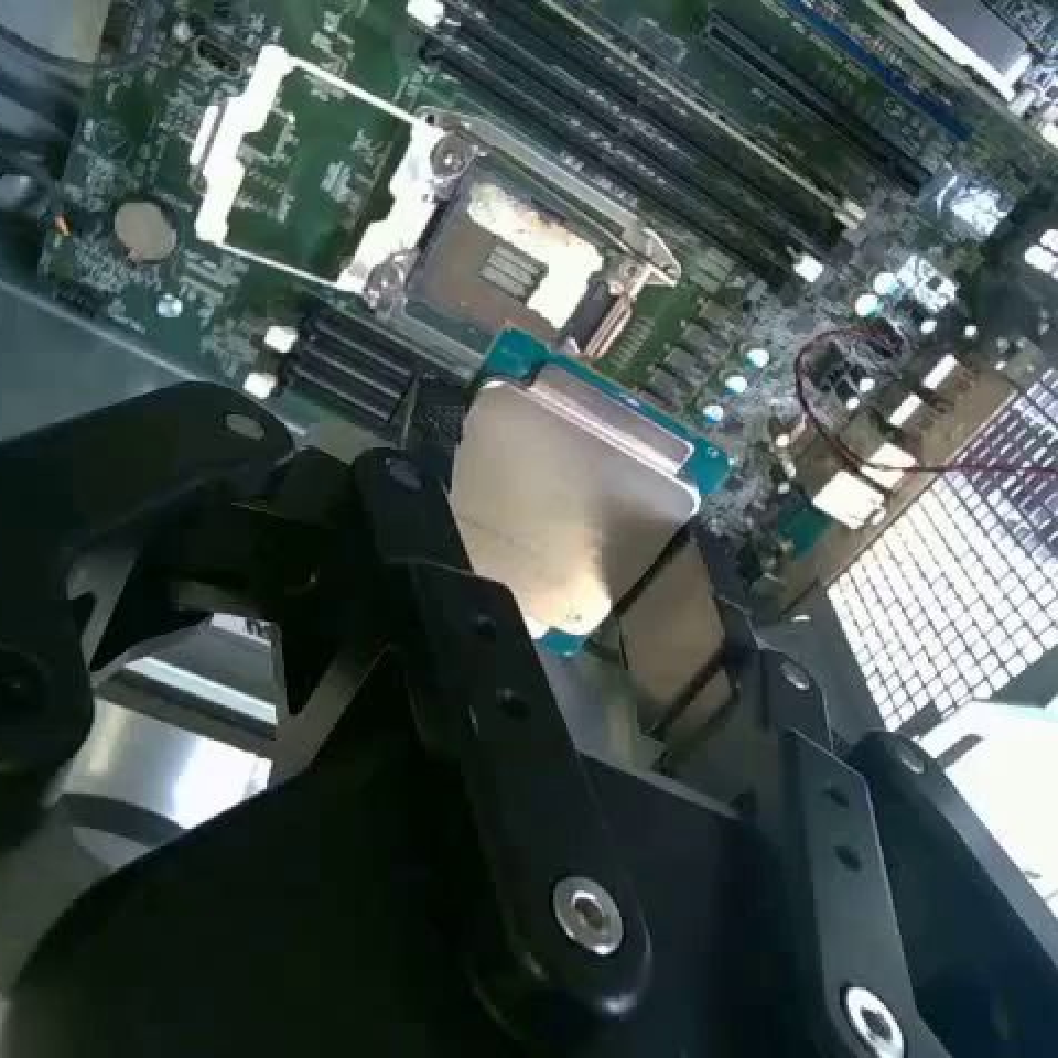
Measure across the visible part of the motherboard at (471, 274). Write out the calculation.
Physical size ≈ 32.8 cm
Edge pixels: (42, 274), (973, 274)
Apparent size = 973 - 42 = 931 px
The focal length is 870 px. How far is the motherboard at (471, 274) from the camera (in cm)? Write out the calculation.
Depth = focal length · physical size / apparent size = 870 · 32.8 / 931 = 30.7 cm
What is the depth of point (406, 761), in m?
0.076
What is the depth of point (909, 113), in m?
0.276
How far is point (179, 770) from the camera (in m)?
0.383
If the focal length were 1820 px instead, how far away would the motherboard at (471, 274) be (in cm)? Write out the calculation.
Depth = focal length · physical size / apparent size = 1820 · 32.8 / 931 = 64.1 cm
